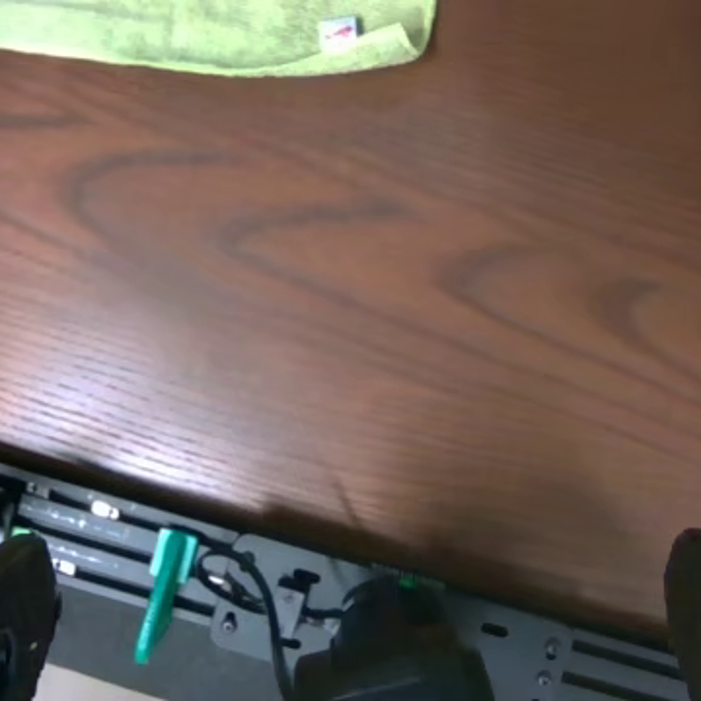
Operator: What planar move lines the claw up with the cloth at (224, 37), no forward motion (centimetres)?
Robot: left by 7.6 cm / up by 8.3 cm
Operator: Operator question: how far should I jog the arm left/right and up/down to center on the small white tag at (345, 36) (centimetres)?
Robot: left by 0.5 cm / up by 8.4 cm
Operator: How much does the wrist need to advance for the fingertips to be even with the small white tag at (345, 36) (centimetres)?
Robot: 33.1 cm
